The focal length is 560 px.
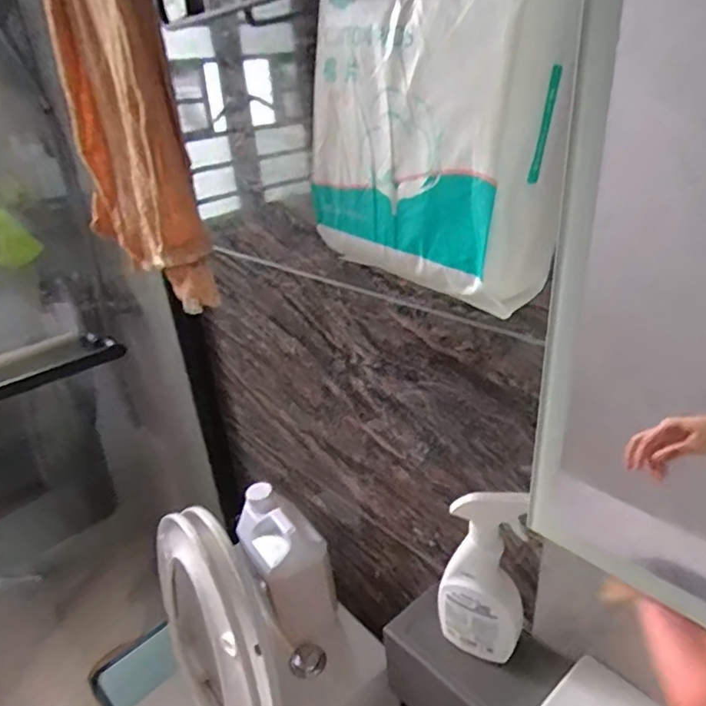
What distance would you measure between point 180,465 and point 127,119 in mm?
1305

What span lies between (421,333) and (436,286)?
7.92 inches

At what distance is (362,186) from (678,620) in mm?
385

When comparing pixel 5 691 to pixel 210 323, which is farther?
pixel 5 691

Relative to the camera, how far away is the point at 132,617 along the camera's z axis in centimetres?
158.3

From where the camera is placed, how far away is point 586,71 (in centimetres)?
29.1

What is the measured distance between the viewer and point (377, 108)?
427 mm

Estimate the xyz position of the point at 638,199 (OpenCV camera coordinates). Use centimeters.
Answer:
(68.1, -36.3, 139.0)

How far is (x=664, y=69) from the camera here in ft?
4.107

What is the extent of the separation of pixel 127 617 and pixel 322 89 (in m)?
1.653

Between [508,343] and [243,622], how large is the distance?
1.630 feet

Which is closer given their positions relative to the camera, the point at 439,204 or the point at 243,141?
the point at 439,204

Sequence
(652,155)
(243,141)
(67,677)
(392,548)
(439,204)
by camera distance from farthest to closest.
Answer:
(243,141)
(67,677)
(652,155)
(392,548)
(439,204)

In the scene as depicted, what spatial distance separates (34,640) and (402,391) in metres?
1.550

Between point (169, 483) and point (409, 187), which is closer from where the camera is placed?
point (409, 187)

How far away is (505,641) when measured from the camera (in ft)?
2.108

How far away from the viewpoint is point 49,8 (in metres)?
0.642

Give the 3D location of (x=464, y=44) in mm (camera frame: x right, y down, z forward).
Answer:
(68, -188, 361)

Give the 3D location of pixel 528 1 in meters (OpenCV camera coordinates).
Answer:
(0.097, -0.194, 0.328)

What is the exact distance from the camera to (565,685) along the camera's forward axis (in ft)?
1.978

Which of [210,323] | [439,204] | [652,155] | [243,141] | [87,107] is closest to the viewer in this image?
[439,204]

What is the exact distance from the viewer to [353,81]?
0.438m

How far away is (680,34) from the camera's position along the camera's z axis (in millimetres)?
1198
